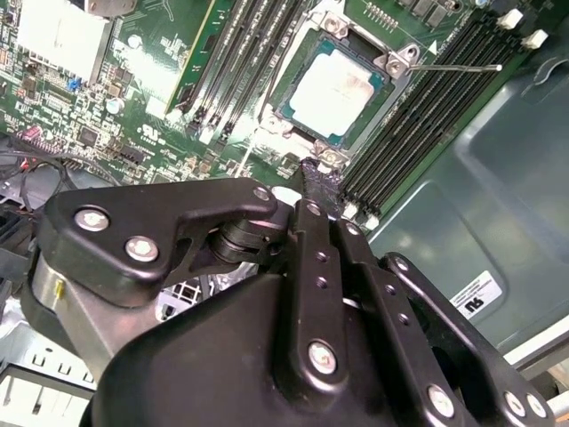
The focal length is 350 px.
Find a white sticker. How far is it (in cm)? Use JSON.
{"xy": [483, 289], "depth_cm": 17.2}
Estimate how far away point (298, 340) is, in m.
0.063
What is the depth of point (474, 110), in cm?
23.1
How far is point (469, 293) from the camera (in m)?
0.178
